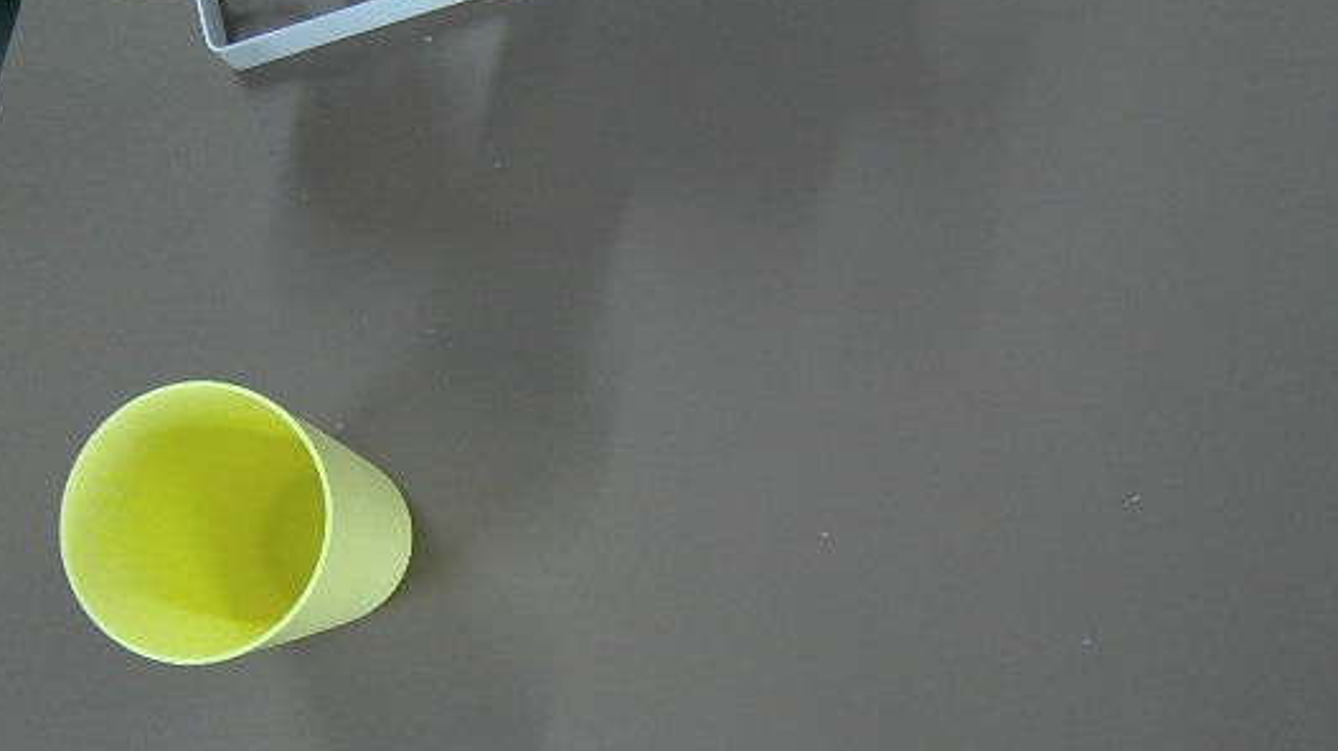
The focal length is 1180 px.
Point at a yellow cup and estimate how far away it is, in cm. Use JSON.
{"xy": [229, 518], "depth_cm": 37.5}
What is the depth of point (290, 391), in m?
0.400
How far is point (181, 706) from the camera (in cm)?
39.3
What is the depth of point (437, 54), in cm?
40.6
